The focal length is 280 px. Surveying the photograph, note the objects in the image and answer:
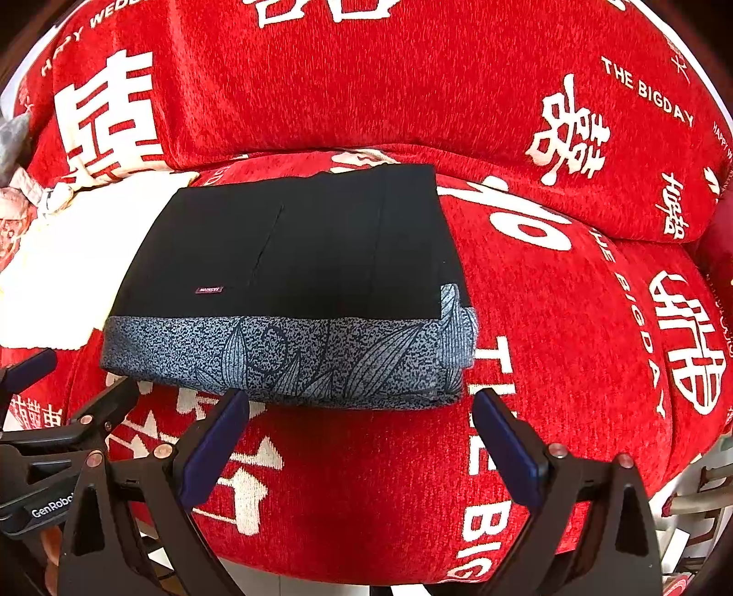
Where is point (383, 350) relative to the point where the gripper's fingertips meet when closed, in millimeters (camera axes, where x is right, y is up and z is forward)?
(10, 18, 9)

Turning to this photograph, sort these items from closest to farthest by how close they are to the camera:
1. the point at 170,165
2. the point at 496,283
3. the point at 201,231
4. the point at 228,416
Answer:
the point at 228,416, the point at 201,231, the point at 496,283, the point at 170,165

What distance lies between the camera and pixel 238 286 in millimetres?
167

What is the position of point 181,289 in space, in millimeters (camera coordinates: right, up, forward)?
(-124, 16, 168)

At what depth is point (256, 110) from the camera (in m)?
0.31

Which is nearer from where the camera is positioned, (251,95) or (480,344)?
(480,344)

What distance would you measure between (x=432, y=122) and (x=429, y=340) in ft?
1.10

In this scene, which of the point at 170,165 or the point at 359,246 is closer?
the point at 359,246

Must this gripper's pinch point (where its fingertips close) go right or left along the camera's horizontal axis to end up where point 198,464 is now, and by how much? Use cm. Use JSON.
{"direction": "left", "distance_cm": 4.9}

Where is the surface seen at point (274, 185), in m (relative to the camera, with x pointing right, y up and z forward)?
(-0.075, 0.112, 0.224)

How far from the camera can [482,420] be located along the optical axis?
100 mm

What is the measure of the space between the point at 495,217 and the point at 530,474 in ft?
1.02

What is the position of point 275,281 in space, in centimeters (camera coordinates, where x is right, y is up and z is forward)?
(-5.2, 1.9, 16.9)

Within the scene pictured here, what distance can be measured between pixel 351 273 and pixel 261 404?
0.11 meters

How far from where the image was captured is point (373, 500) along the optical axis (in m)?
0.16

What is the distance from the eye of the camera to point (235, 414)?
0.313ft

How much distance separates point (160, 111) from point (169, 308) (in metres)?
0.43

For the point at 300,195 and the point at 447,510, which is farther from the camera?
the point at 300,195

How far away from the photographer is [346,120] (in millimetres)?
329

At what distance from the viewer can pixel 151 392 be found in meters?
0.18

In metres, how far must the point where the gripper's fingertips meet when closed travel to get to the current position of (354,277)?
0.07

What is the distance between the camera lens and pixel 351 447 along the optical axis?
0.17 meters

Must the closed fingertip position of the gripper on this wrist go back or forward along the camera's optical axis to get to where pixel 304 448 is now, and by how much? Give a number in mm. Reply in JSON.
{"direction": "forward", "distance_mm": 45}

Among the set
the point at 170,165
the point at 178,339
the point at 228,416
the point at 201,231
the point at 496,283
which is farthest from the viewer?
the point at 170,165

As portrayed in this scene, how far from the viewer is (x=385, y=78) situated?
0.27 m

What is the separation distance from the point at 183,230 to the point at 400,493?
10.43 inches

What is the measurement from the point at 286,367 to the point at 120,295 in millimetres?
165
